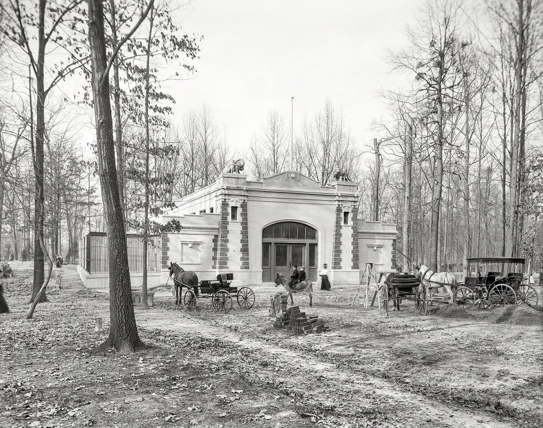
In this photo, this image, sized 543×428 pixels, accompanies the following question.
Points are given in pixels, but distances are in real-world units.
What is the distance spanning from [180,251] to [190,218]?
2.05 m

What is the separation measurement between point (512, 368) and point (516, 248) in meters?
12.1

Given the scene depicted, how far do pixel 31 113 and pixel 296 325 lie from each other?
12268 mm

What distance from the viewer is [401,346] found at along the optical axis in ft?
30.5

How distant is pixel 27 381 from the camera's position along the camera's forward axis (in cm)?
639

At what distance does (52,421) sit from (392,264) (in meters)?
26.3

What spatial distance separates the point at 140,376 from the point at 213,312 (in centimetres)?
830

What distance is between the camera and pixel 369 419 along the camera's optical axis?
5191mm

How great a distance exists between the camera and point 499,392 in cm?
633

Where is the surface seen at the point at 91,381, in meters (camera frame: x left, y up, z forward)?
(2.77, -2.57, 6.44)

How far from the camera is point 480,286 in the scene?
1434 centimetres

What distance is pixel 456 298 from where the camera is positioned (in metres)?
16.2

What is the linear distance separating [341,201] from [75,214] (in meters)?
28.0

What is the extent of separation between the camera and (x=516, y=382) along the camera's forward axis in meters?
6.77

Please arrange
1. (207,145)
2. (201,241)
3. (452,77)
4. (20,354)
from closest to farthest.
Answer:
(20,354) < (452,77) < (201,241) < (207,145)

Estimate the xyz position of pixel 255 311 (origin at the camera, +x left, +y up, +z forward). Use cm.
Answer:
(57, -348, 1498)

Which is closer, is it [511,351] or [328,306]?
[511,351]

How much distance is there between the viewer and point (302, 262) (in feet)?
86.8

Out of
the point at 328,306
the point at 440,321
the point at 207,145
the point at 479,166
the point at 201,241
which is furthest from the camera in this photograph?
the point at 207,145

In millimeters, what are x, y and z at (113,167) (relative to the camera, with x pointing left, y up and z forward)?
(3253, 949, 8609)

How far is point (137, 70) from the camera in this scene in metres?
15.1

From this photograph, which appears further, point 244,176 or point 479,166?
point 479,166

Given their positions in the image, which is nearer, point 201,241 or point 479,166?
point 201,241
